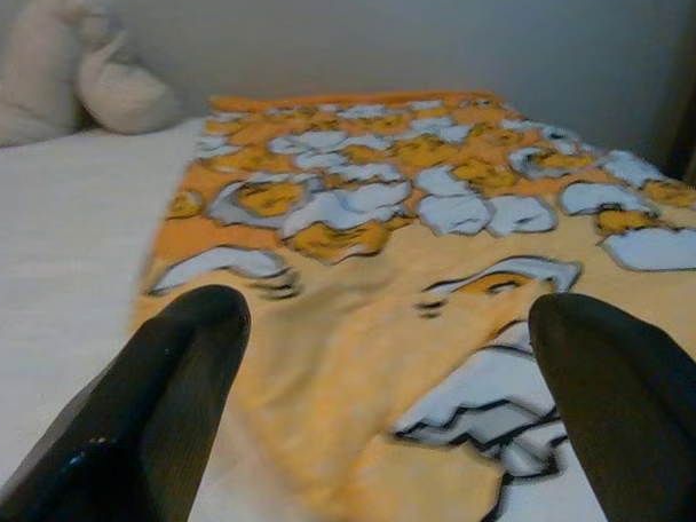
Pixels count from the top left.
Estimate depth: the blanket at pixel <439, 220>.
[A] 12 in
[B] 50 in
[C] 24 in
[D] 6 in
[C]
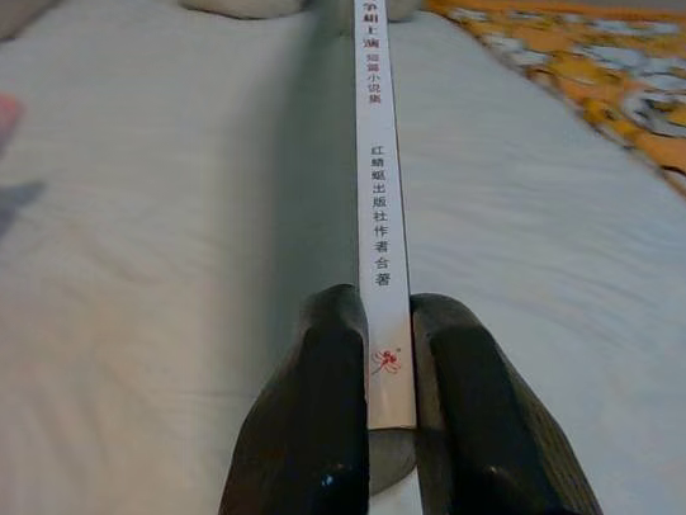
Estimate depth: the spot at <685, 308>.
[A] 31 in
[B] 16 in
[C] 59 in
[B]
